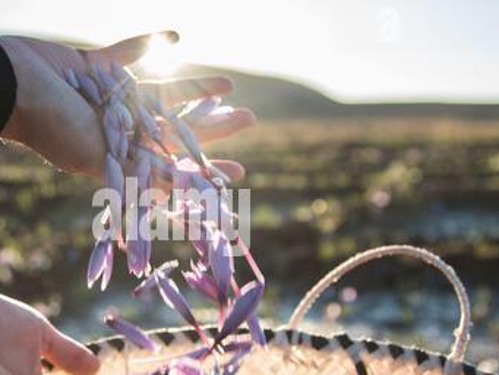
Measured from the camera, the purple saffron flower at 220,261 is 91.7 cm away.
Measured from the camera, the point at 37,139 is 109.8 cm away.
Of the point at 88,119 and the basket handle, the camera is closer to the point at 88,119.
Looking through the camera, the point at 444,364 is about 122.4 cm away.
